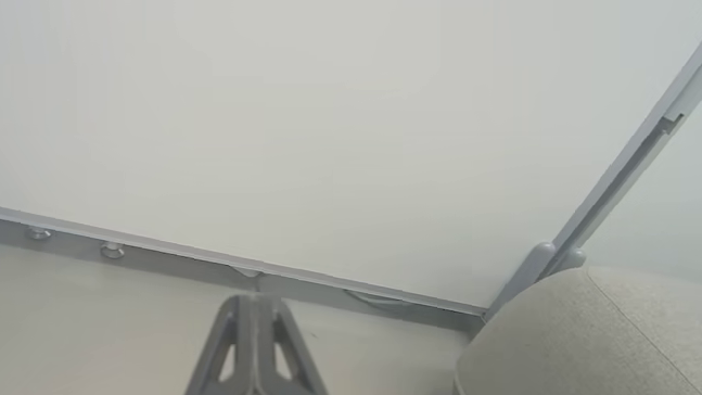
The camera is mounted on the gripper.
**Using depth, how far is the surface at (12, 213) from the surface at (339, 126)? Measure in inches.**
18.5 in

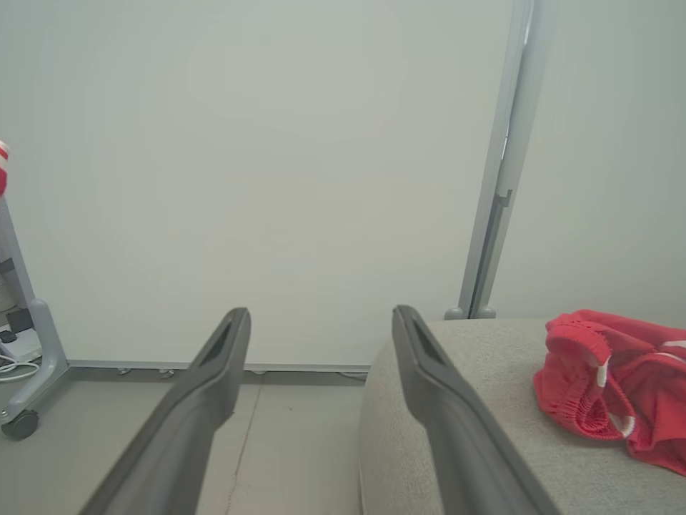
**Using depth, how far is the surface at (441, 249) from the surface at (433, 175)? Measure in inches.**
6.1 in

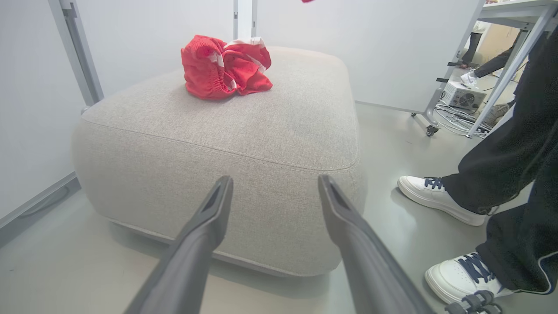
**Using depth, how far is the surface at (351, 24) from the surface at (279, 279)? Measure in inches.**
46.7 in

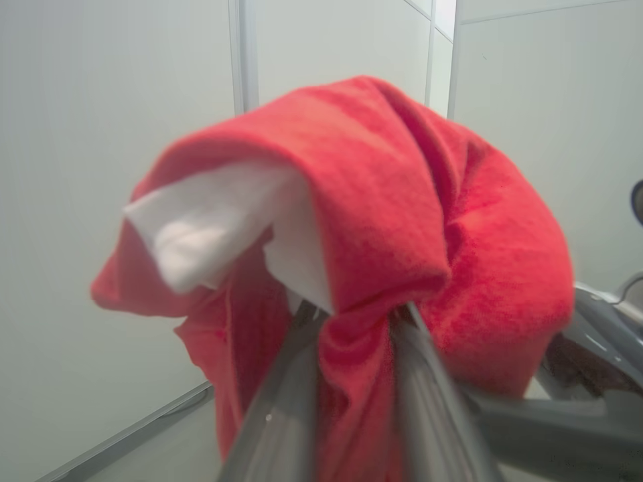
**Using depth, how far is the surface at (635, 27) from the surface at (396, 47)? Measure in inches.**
30.6 in

